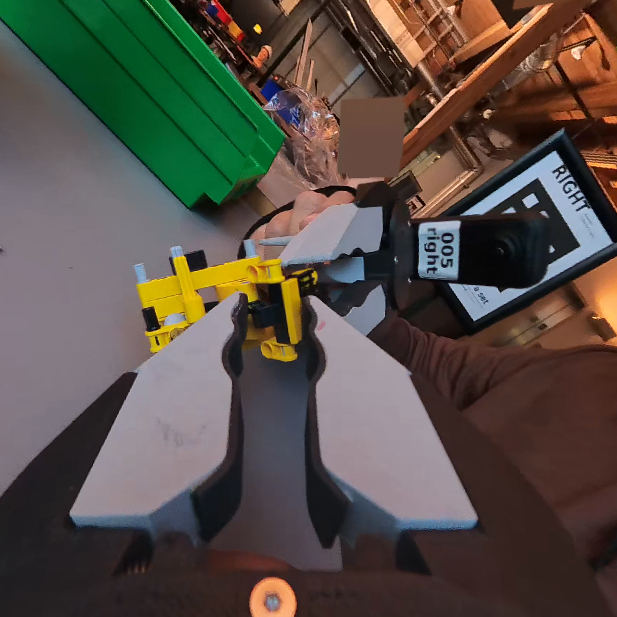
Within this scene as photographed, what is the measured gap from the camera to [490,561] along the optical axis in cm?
5.8

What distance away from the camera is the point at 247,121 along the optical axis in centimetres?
34.0

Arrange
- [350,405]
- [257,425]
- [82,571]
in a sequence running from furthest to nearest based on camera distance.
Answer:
[257,425]
[350,405]
[82,571]

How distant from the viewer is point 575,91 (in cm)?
440.1

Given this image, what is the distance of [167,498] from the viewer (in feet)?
0.204

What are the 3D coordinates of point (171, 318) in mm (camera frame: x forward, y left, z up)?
(147, 54, -5)

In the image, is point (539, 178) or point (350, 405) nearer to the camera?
point (350, 405)

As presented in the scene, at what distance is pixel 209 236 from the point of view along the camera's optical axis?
1.246ft

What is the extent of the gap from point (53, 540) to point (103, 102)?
39.3 cm

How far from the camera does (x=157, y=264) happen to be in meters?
0.270

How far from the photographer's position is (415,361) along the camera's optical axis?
47.3 centimetres

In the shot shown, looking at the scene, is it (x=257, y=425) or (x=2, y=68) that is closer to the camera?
(x=257, y=425)

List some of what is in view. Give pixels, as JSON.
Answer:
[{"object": "gripped lego model", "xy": [215, 298]}]

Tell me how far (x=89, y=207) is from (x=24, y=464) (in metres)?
0.183

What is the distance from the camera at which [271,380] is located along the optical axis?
28.8cm

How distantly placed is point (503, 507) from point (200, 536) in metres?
0.055

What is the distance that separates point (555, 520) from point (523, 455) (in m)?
0.326

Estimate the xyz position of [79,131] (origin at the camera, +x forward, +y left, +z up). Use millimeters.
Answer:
(307, 186, 141)
